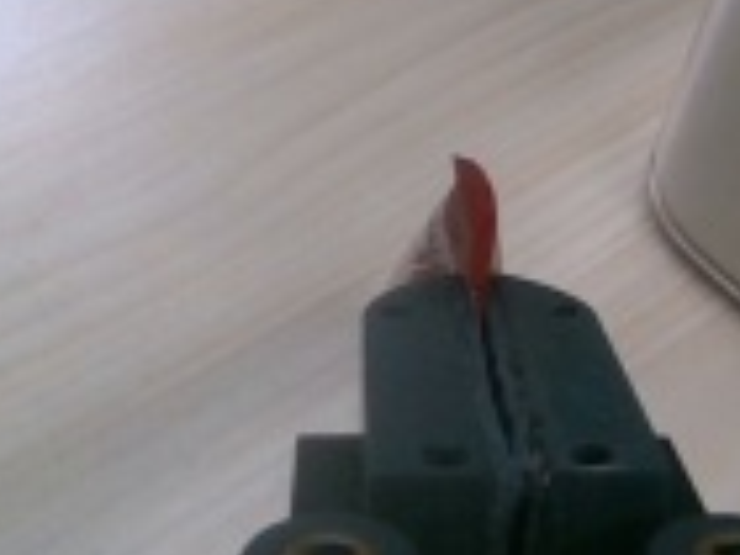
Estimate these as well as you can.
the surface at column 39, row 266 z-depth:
9.9 in
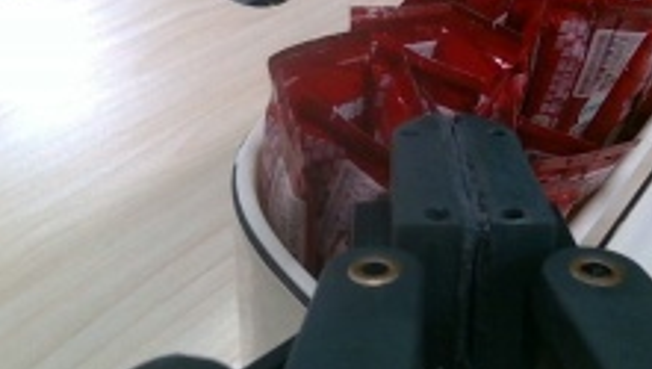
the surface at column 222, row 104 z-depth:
14.1 in
